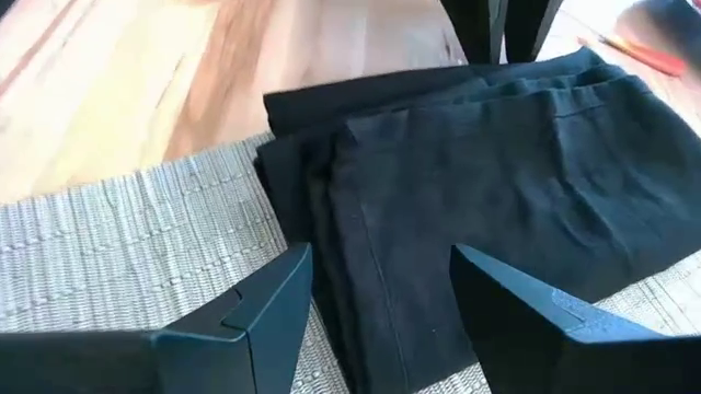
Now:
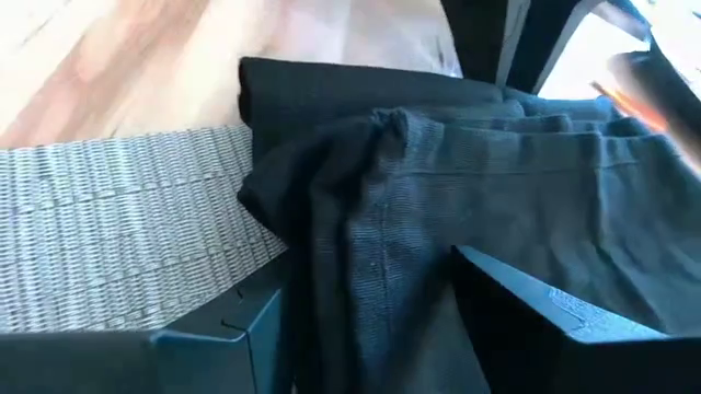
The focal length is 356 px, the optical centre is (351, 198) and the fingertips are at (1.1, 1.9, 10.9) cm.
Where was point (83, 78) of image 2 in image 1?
[195, 120]
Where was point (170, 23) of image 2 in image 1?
[242, 70]
